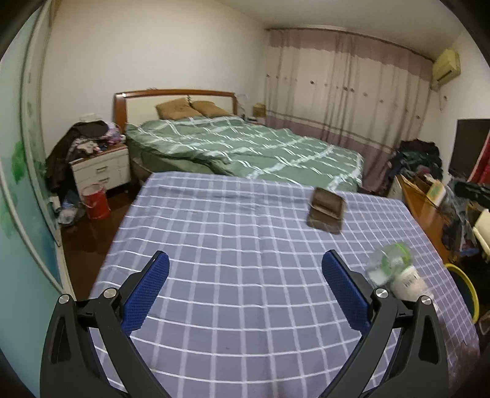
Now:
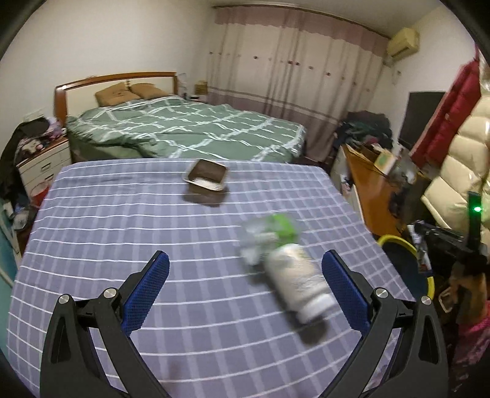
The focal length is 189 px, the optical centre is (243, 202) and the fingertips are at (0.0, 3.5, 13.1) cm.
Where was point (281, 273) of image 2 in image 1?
[408, 289]
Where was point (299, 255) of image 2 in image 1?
[418, 274]
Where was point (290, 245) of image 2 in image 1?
[411, 267]
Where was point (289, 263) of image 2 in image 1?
[413, 280]
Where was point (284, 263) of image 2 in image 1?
[410, 281]
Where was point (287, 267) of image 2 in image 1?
[413, 283]
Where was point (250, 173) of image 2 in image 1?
[355, 204]
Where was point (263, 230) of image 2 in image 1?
[395, 256]
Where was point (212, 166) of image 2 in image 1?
[328, 195]
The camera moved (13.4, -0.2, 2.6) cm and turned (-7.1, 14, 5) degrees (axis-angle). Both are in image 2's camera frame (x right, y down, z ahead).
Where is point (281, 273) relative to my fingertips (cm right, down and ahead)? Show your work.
Same point in image 1: (408, 289)
Lens distortion: too large to triangulate
Estimated depth ≈ 17.8 cm
Right of the camera ≈ 3.9 cm
Down from the camera ≈ 7.2 cm
From the fingertips = (right, down, depth) - fingertips = (3.9, 7.2, 17.8) - (0.0, 3.5, 13.1) = (3.9, 3.7, 4.7) cm
Is that point where the fingertips would close? no
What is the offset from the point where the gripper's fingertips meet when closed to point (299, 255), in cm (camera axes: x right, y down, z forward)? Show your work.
Same point in image 1: (418, 274)
Lens distortion: too large to triangulate
Estimated depth ≈ 18.7 cm
Right of the camera ≈ 6.0 cm
Down from the camera ≈ 5.6 cm
From the fingertips = (right, down, depth) - fingertips = (6.0, 5.6, 18.7) - (0.0, 3.5, 13.1) = (6.0, 2.1, 5.6) cm
Is that point where the fingertips would close? no
